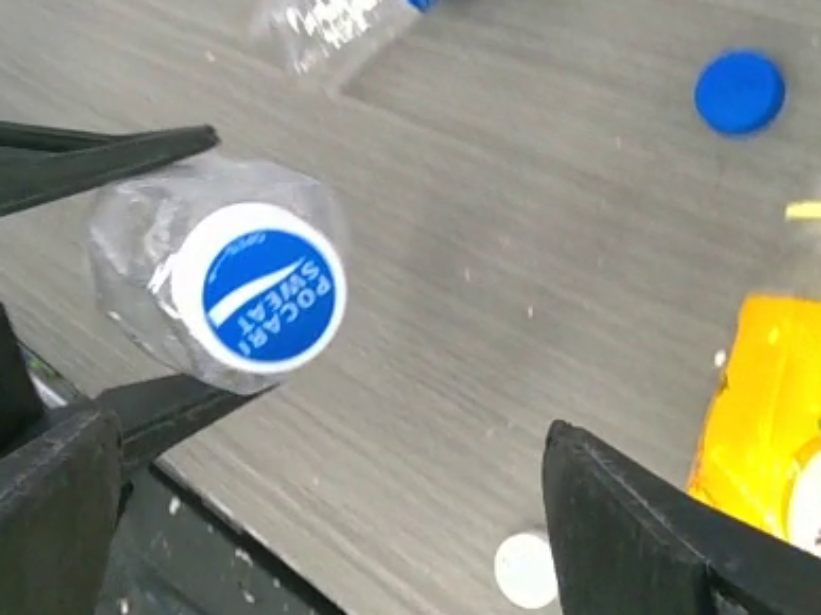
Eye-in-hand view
Prompt: to bring the plain blue cap near (741, 79) to the blue-and-white bottle cap near (255, 266), closer to camera or farther from camera?
Response: Closer

Prompt: Tell me which way the plain blue cap near (741, 79) should move sideways to be centred in the frame.
Response: Left

Prompt: Does the blue-and-white bottle cap near (255, 266) come in wider than 1.9 centimeters?
Response: Yes

Prompt: The blue-and-white bottle cap near (255, 266) stays where it is. Does the plain blue cap near (741, 79) need to move up or down in the image to get there?
Response: Down

Prompt: Moving the blue-and-white bottle cap near (255, 266) horizontally to reach the plain blue cap near (741, 79): right or left?
Response: Right

